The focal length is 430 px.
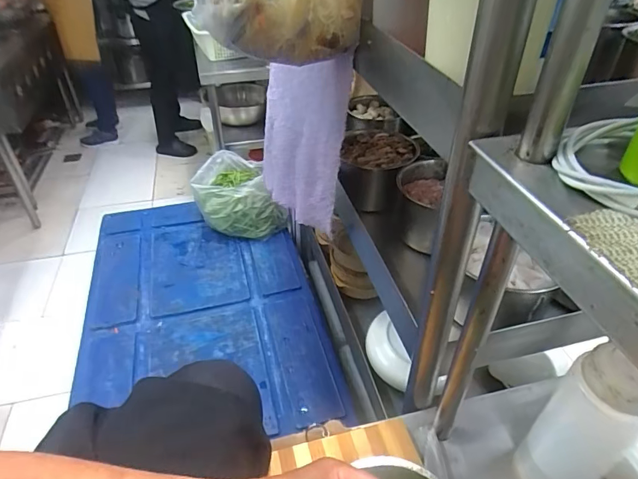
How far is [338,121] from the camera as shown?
0.684 metres

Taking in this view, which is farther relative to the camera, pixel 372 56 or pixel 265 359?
pixel 265 359

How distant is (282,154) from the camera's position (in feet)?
2.746

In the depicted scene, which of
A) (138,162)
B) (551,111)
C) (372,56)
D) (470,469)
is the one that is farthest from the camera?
(138,162)

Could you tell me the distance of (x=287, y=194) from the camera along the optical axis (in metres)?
0.867

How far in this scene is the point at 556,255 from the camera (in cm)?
25.8

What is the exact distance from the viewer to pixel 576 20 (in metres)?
0.249

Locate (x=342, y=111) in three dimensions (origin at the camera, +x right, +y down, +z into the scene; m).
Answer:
(0.036, -0.197, 0.657)

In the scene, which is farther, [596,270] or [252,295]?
[252,295]

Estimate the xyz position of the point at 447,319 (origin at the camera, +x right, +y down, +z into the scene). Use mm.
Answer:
(150, 94, 501)

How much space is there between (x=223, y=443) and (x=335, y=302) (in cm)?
76.6

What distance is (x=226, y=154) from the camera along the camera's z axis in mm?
1360

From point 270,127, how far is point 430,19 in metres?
0.505

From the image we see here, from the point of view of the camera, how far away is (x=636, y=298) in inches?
8.26

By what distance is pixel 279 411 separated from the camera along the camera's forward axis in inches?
35.75

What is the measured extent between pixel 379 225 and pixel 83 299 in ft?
5.222

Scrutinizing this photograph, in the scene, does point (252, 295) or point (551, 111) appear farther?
point (252, 295)

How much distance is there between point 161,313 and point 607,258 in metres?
1.057

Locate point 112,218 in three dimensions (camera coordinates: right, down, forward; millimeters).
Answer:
(-689, -70, 1430)

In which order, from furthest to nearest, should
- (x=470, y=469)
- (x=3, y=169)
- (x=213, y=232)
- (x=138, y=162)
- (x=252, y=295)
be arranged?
(x=138, y=162) → (x=3, y=169) → (x=213, y=232) → (x=252, y=295) → (x=470, y=469)

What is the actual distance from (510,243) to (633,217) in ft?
0.326

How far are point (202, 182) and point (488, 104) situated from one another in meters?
1.086

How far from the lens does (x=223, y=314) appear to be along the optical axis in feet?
3.590
